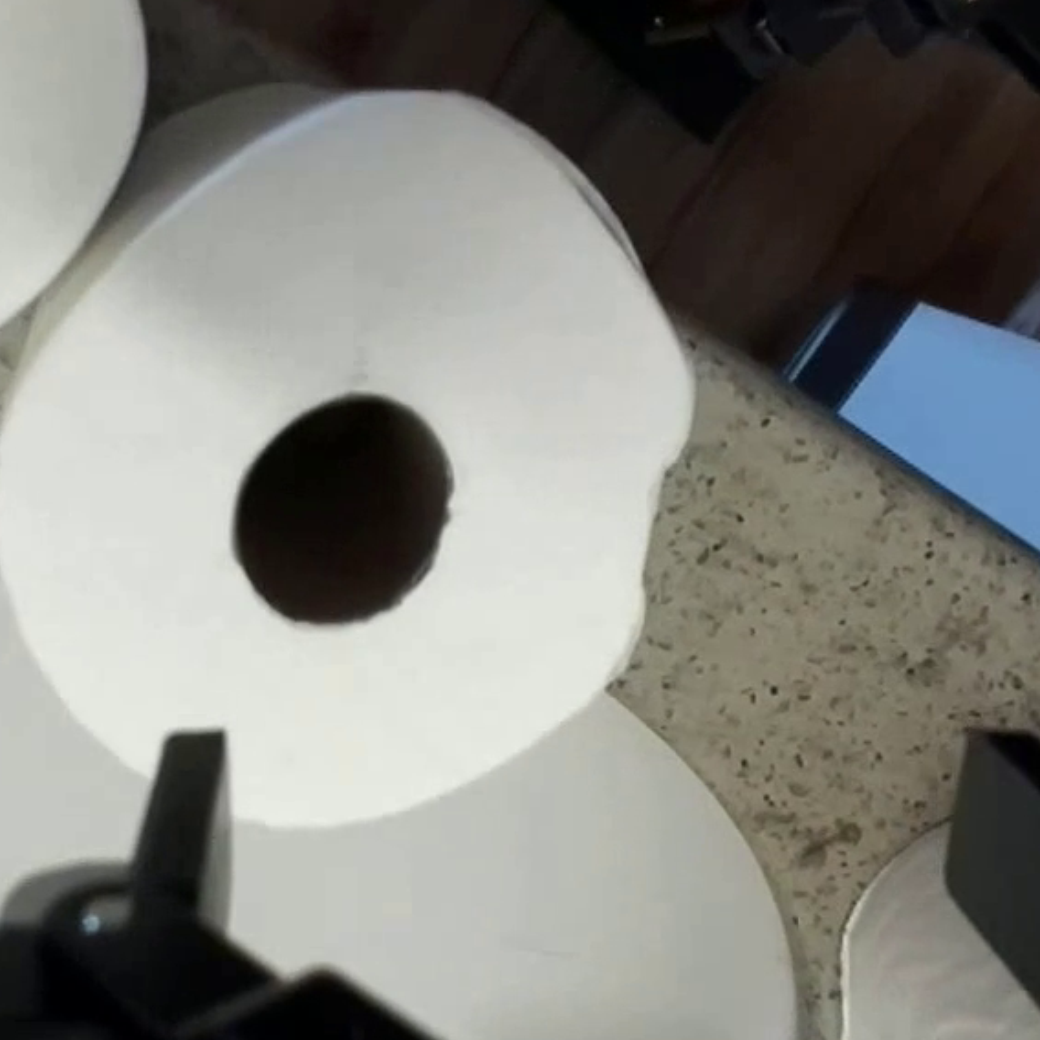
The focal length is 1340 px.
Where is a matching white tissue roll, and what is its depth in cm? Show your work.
Location: (361, 352)
Edge pixels: (248, 819), (428, 94)
Size in pixels = sqrt((428 - 248)^2 + (819 - 94)^2) = 747 px
Physical size ≈ 14.0 cm
Depth = focal length * physical size / size in pixels = 1340 * 14.0 / 747 = 25.1 cm
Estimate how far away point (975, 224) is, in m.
1.229
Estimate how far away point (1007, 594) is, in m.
0.398
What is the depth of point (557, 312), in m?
0.232
